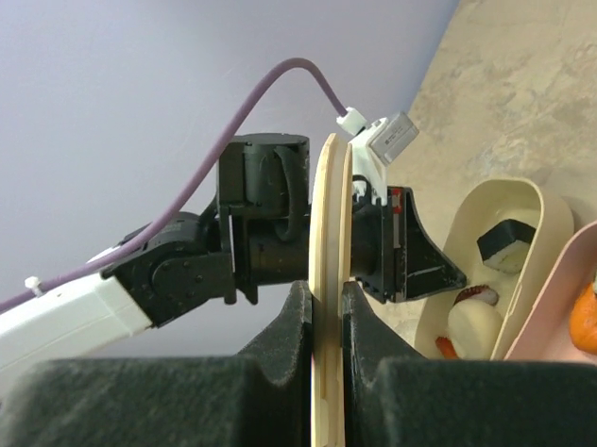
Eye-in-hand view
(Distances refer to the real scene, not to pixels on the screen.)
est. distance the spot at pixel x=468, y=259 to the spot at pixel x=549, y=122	15.0 cm
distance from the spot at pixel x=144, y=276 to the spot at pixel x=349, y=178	21.2 cm
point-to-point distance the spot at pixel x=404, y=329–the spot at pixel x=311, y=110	34.5 cm
